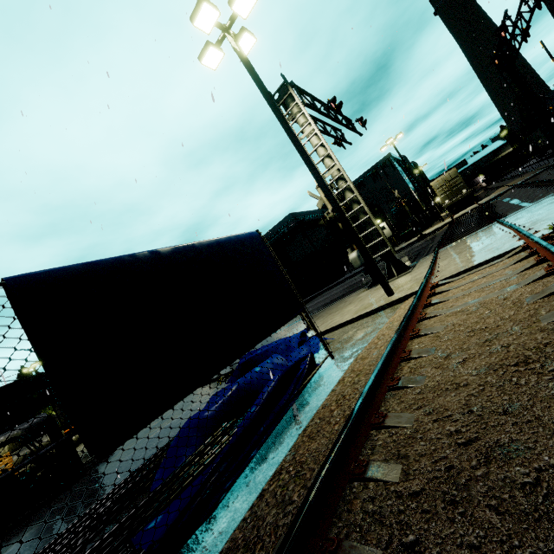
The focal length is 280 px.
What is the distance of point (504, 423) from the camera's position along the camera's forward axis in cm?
189

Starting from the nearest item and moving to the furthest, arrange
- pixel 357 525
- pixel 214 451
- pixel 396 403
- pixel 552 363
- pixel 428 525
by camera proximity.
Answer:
pixel 428 525 < pixel 357 525 < pixel 552 363 < pixel 396 403 < pixel 214 451

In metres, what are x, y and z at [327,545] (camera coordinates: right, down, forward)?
(0.31, 1.62, 1.67)

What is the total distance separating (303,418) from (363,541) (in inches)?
97.0

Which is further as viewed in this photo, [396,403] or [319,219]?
[319,219]

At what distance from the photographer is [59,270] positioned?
2977mm

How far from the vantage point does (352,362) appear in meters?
5.11

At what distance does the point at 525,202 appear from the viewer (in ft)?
40.4

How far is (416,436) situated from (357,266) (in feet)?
33.8

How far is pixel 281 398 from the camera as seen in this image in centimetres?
517

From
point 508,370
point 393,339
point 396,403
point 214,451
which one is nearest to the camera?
point 508,370

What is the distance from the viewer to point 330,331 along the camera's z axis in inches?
340

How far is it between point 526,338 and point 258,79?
30.9ft

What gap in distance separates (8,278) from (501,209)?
17.9 metres

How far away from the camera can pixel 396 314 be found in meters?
6.41

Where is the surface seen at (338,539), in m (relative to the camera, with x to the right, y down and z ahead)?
(0.38, 1.61, 1.70)

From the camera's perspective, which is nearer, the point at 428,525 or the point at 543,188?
the point at 428,525

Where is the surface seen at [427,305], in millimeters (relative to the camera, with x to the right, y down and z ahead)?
(2895, 559, 5340)

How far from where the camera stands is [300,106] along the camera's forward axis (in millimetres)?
10578

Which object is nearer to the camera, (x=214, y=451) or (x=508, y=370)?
(x=508, y=370)

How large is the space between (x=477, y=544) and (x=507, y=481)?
397 mm

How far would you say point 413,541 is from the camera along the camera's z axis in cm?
151

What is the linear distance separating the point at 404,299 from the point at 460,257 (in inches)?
87.0
